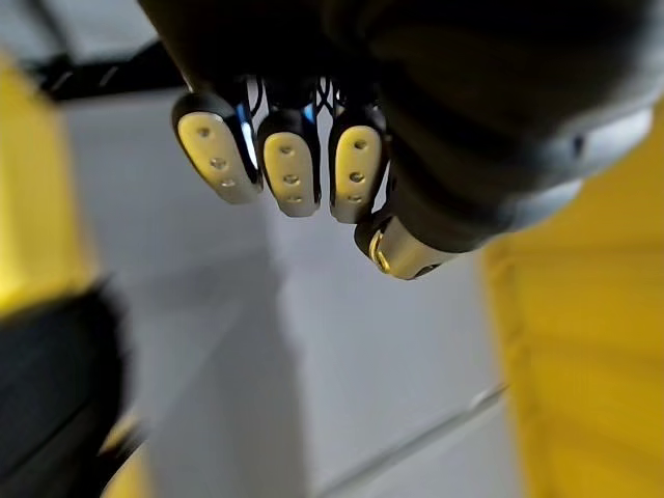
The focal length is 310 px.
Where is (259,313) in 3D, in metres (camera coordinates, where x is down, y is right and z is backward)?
(0.131, -0.188, -0.723)

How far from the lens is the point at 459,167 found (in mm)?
60

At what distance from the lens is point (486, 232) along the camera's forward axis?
6.9 centimetres

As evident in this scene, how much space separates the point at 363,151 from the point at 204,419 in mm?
741

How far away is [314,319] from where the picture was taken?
0.78 meters

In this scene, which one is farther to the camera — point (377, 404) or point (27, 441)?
point (377, 404)

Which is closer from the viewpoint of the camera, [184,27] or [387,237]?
[184,27]

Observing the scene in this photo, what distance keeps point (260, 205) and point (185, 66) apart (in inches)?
27.11

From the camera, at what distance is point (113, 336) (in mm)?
259

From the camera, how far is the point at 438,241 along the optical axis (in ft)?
0.27

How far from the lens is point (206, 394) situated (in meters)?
0.66

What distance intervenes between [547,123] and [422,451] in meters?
1.05

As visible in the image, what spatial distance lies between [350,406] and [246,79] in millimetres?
851

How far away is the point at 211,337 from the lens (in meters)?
0.67

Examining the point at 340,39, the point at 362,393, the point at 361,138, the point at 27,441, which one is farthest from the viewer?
the point at 362,393

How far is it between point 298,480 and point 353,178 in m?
0.85

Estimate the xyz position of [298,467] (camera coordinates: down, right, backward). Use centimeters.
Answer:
(49.6, -10.1, -73.8)

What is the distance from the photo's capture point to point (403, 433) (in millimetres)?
874

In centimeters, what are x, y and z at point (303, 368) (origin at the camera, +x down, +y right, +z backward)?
(27.2, -9.2, -76.2)

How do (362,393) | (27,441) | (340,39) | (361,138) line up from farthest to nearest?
(362,393)
(27,441)
(361,138)
(340,39)

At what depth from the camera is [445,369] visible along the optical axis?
0.96 m

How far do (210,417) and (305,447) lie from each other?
0.24 meters

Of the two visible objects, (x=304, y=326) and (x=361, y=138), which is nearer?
(x=361, y=138)
